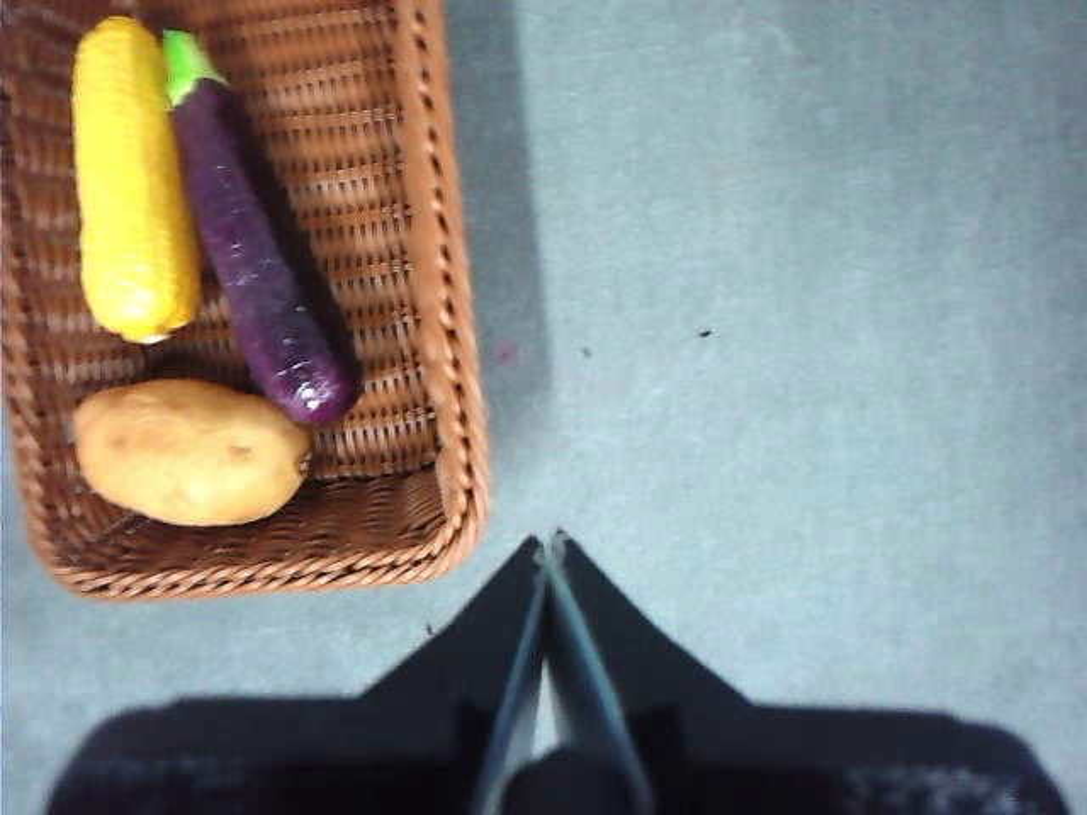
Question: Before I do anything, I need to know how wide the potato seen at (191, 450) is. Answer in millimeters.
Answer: 60

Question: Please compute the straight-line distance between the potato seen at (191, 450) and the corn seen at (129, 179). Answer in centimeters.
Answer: 10.8

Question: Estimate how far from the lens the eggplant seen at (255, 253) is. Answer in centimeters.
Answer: 30.1

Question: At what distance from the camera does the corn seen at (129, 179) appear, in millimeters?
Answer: 299

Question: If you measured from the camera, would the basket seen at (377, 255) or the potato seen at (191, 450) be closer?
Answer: potato

